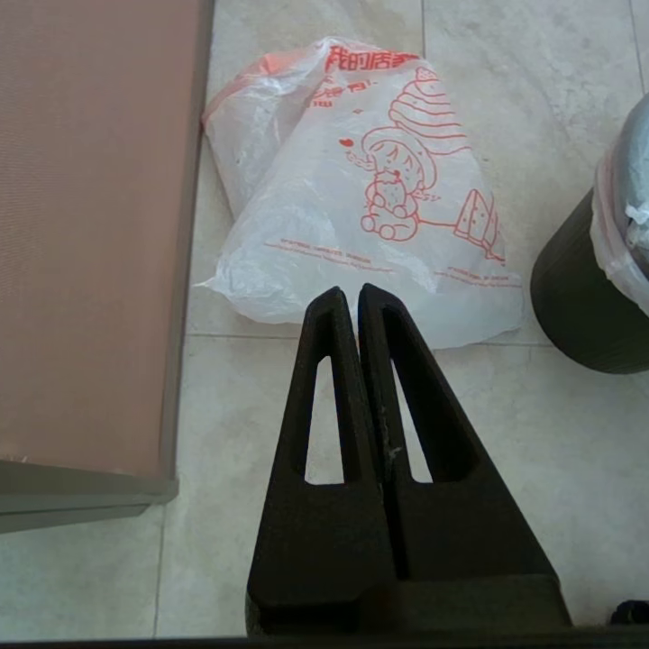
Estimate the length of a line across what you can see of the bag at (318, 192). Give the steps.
Real span ≈ 31.0 cm
Opposite edges: (226, 192), (490, 193)
Apparent span = √((490 - 226)² + (193 - 192)²) = 264 px
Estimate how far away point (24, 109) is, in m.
0.302
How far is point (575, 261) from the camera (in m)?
0.594
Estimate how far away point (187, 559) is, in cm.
63.3
